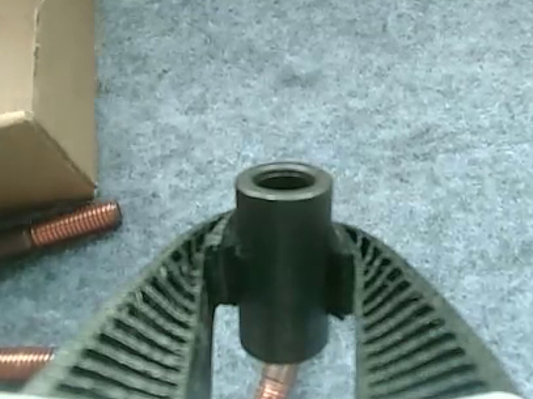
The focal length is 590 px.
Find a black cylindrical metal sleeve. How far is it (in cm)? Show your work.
Pixel: (282, 223)
Edge pixels: (238, 262), (326, 262)
Size in pixels = 326 − 238 = 88 px
Real size ≈ 1.7 cm
Distance from the camera = focal length × real size ÷ size in pixels = 590 × 1.7 ÷ 88 = 11.4 cm
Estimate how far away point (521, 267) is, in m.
0.19
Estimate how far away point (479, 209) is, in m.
0.20
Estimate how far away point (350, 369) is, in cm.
17.5
